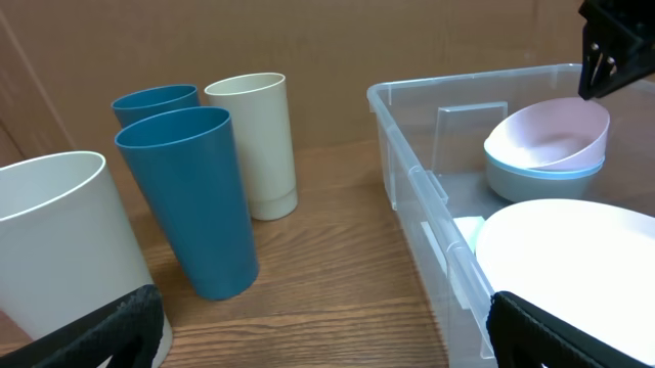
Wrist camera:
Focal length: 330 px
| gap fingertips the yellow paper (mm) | No yellow paper in view |
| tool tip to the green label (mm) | No green label visible |
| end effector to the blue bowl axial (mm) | 246 |
